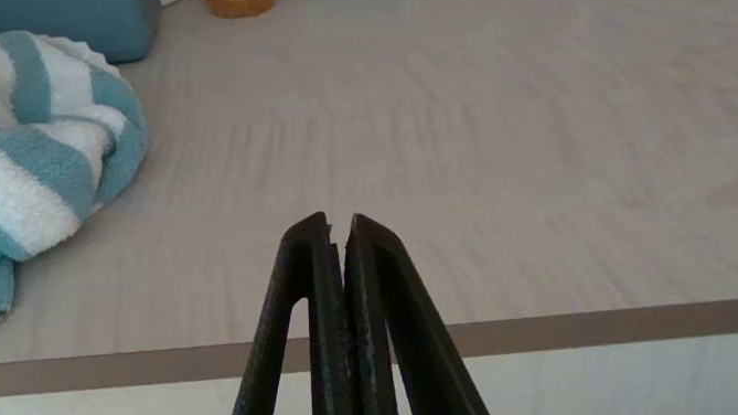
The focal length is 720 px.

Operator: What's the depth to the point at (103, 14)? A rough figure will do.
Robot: 51 cm
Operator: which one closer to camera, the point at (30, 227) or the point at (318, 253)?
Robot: the point at (318, 253)
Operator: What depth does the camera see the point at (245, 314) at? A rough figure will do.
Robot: 30 cm
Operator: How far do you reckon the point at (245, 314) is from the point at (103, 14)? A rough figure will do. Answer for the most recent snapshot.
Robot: 32 cm
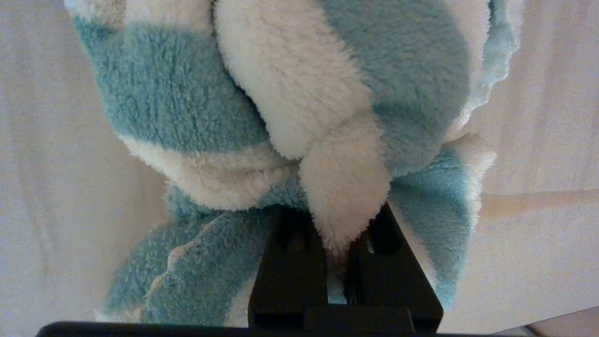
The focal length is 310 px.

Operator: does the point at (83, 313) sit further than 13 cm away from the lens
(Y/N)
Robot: Y
